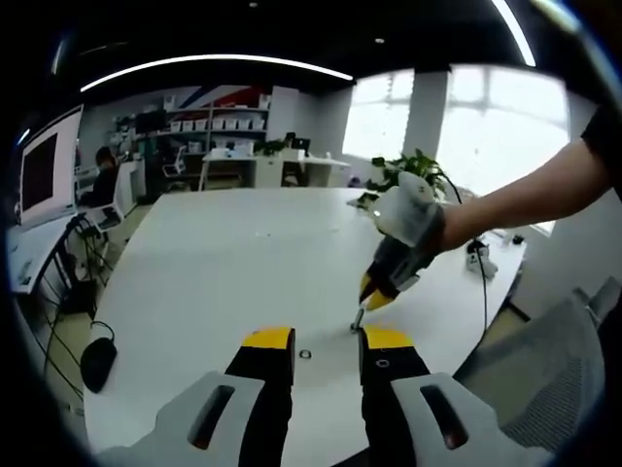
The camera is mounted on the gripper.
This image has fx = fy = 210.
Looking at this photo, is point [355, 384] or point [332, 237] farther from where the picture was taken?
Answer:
Point [332, 237].
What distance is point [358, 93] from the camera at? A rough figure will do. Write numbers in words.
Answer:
Three hundred forty-five centimetres.
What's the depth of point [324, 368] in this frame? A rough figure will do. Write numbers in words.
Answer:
Twenty-seven centimetres.
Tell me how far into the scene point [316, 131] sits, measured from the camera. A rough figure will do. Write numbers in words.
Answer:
Four hundred eighty-nine centimetres.
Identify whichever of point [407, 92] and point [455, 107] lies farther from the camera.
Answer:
Point [407, 92].
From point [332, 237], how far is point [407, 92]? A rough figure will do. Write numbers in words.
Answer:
Three hundred nineteen centimetres.
